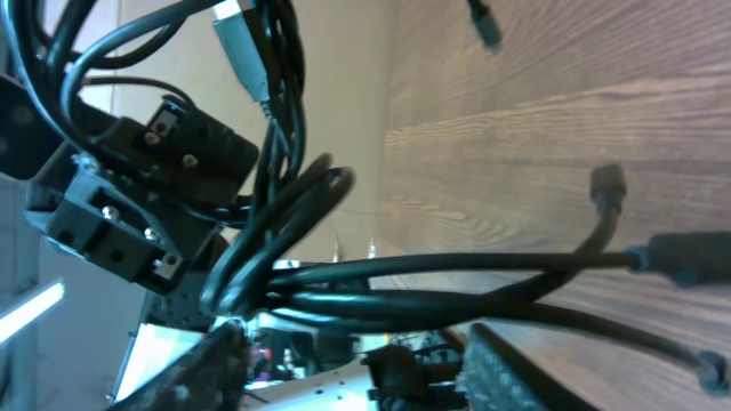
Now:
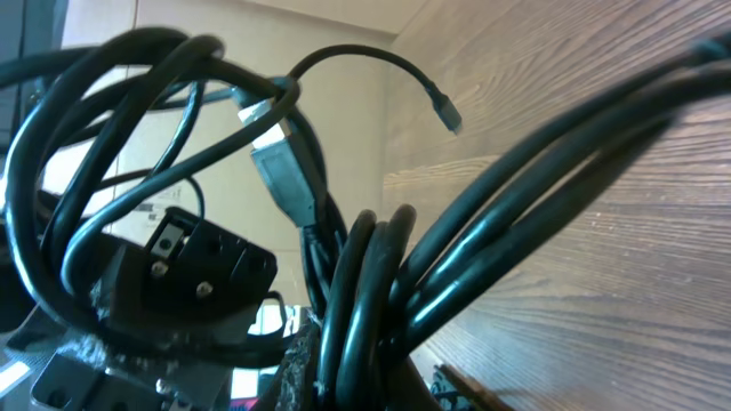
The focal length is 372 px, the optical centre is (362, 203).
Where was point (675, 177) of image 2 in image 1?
[694, 132]
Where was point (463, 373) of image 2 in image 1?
[455, 331]
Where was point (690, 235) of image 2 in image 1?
[702, 193]
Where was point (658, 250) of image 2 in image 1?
[666, 209]
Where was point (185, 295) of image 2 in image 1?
moved
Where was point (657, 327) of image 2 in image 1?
[655, 286]
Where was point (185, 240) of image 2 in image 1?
moved
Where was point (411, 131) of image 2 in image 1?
[417, 86]
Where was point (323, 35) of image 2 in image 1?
out of view
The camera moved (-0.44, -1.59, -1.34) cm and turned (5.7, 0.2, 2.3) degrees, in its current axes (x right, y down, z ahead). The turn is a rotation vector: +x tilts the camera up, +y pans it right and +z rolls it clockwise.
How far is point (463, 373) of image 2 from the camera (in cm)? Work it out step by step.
Match in image 1: (455, 331)
Lens distortion: small
Without the rotation = (455, 331) rotated by (-5.7, -0.2, -2.3) degrees = (463, 370)
Disparity in y = 370 - 373 = -3 px, too small to triangulate
Estimated depth ≈ 59.5 cm
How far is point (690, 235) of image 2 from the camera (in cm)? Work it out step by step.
Match in image 1: (702, 193)
Lens distortion: small
Without the rotation = (702, 193) rotated by (-5.7, -0.2, -2.3) degrees = (700, 216)
Disparity in y = 216 - 235 = -19 px
Pixels from centre = 216 - 203 = 13 px
Depth = (focal length * move down - pixels from centre * move ahead) / disparity = (372 * (-1.59) - 13 * (-1.34)) / (-19) = (-591.48 - (-17.42)) / (-19) = -574.06 / (-19) = 30.2 cm
